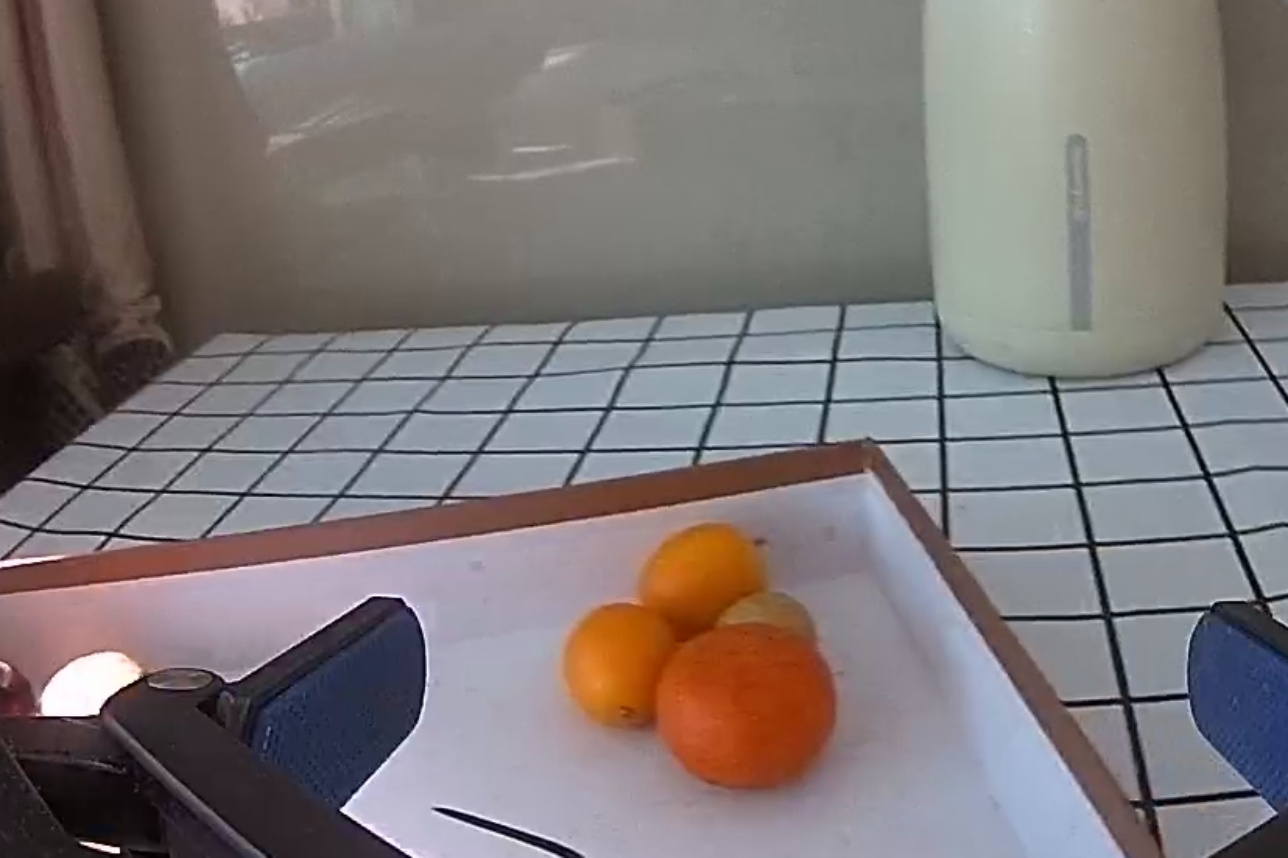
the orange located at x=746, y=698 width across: 0.042 meters
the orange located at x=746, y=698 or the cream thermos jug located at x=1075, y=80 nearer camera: the orange
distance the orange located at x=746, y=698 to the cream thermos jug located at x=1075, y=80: 0.284 meters
